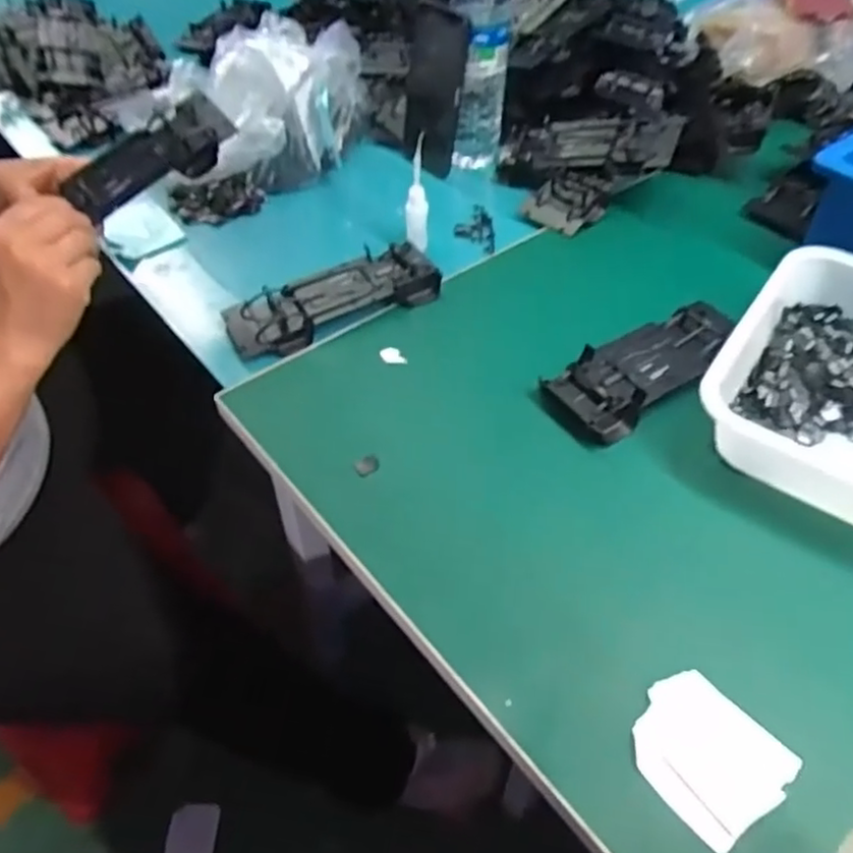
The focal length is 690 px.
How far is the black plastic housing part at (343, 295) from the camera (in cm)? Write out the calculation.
Endpoints: (229, 339), (432, 263)
Real size ≈ 20.1 cm
Size in the image = sqrt((432 - 229)^2 + (339 - 263)^2) = 217 px
Depth = focal length * real size / size in the image = 690 * 20.1 / 217 = 63.9 cm
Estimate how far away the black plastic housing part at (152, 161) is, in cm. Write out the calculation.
Endpoints: (78, 210), (225, 114)
Real size ≈ 15.5 cm
Size in the image = sqrt((225 - 78)^2 + (210 - 114)^2) = 176 px
Depth = focal length * real size / size in the image = 690 * 15.5 / 176 = 60.8 cm
